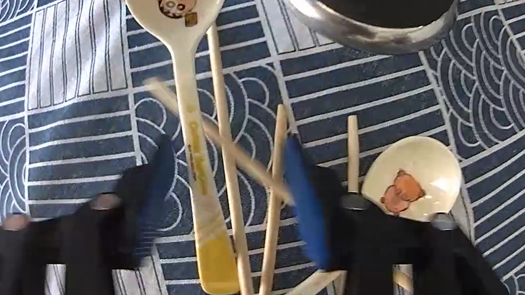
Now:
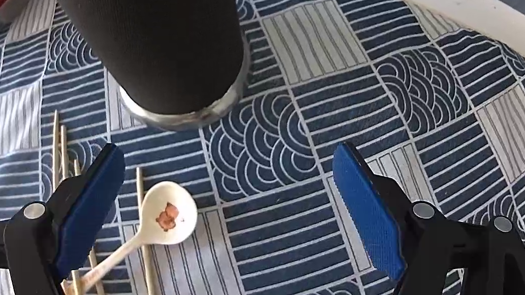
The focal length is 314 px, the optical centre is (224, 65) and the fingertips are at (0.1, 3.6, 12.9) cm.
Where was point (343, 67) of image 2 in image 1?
out of view
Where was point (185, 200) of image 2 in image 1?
[443, 159]
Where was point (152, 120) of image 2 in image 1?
[359, 34]
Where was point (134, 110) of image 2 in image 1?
[322, 19]
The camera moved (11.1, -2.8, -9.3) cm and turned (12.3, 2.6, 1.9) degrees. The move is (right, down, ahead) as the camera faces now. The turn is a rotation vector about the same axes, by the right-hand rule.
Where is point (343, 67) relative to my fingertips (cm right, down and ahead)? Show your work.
In image 1: out of view, so can't triangulate
Depth ≈ 24.1 cm
Right of the camera ≈ 9.7 cm
Down from the camera ≈ 0.2 cm
From the fingertips = (right, down, depth) - fingertips = (9.7, 0.2, 24.1) - (0.1, 3.6, 12.9) = (9.6, -3.4, 11.2) cm
Between the fingers? no
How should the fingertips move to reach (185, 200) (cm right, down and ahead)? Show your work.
In image 1: (443, 159)
Lens distortion: too large to triangulate
Depth ≈ 18.7 cm
Right of the camera ≈ -2.5 cm
Down from the camera ≈ 8.7 cm
From the fingertips = (right, down, depth) - fingertips = (-2.5, 8.7, 18.7) - (0.1, 3.6, 12.9) = (-2.6, 5.1, 5.8) cm
Between the fingers? no
